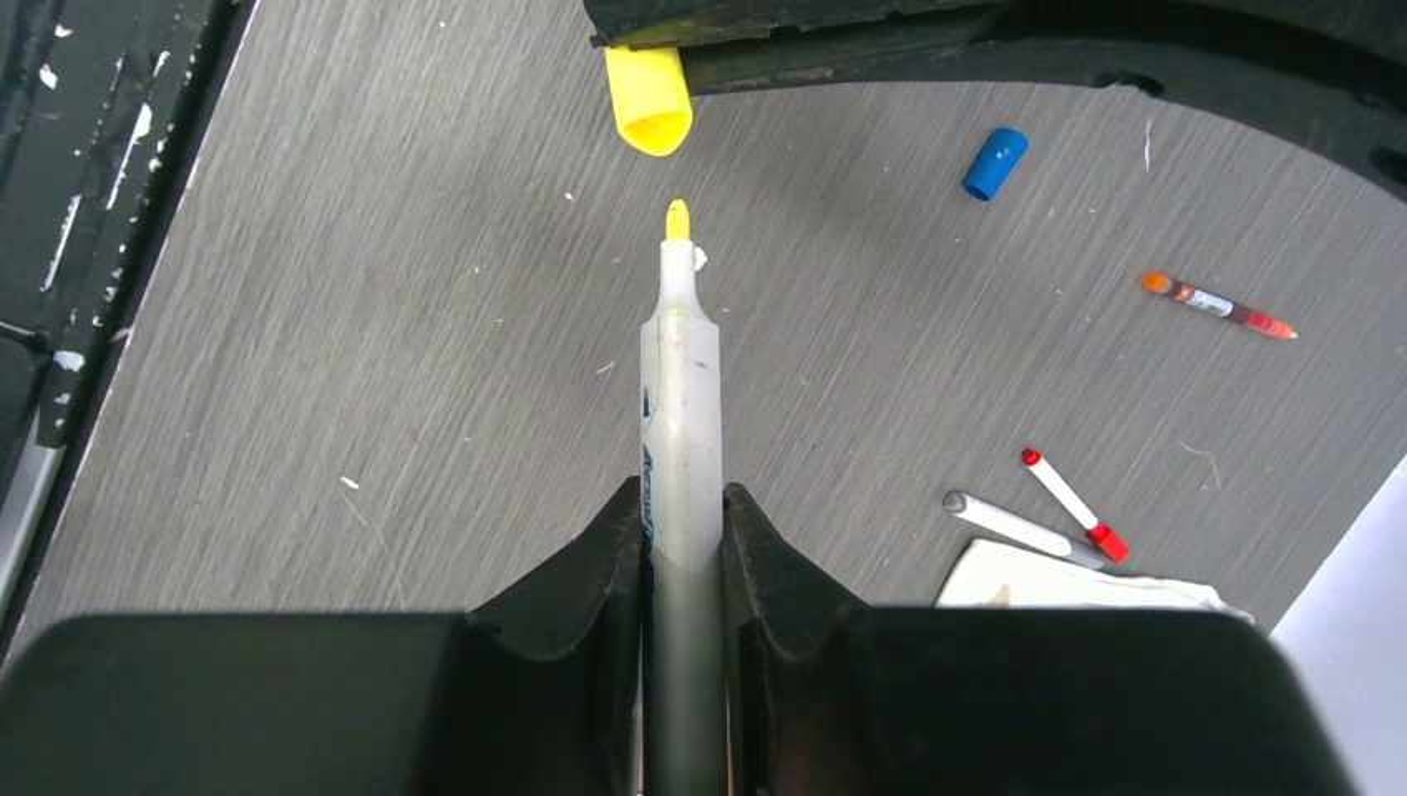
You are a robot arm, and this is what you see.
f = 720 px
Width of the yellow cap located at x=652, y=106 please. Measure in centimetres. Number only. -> 1.3
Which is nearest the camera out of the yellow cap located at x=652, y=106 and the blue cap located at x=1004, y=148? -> yellow cap
